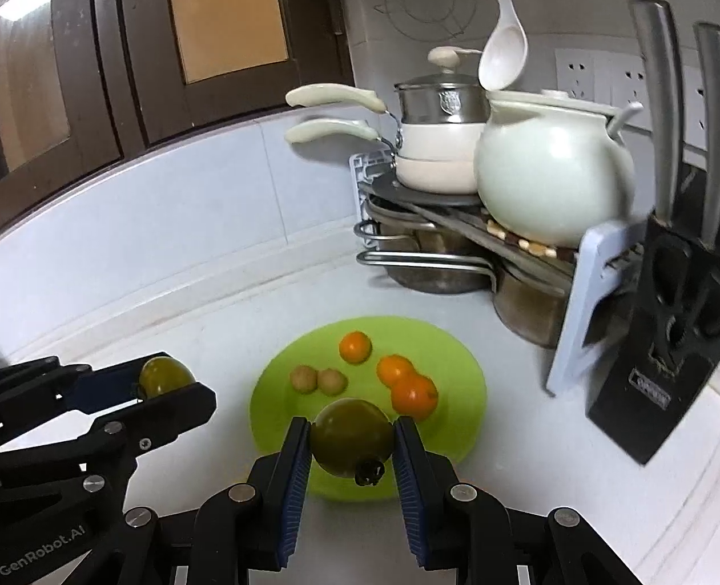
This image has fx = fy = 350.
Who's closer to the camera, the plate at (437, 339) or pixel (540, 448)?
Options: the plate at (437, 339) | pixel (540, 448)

pixel (540, 448)

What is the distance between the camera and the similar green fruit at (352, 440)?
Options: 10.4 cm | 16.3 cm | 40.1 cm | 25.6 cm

10.4 cm

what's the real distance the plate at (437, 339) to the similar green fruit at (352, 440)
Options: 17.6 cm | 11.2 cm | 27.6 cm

27.6 cm

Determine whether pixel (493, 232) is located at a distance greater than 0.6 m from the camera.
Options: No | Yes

No

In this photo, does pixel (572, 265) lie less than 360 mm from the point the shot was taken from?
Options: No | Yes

Yes

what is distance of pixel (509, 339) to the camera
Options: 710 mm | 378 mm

378 mm

